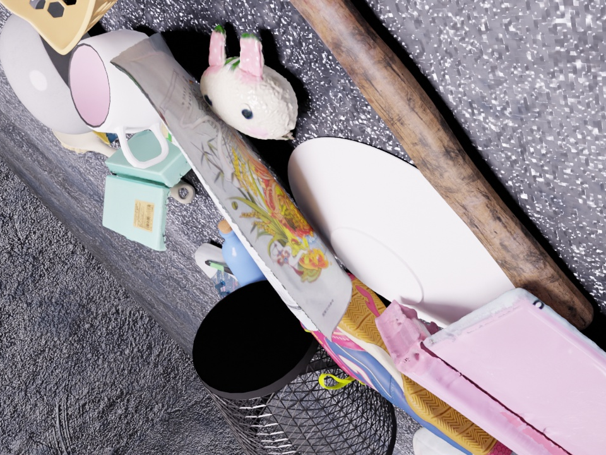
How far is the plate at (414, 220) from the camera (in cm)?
48.1
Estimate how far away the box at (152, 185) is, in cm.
66.1
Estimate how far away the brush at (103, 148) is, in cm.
82.2
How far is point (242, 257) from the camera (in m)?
0.730
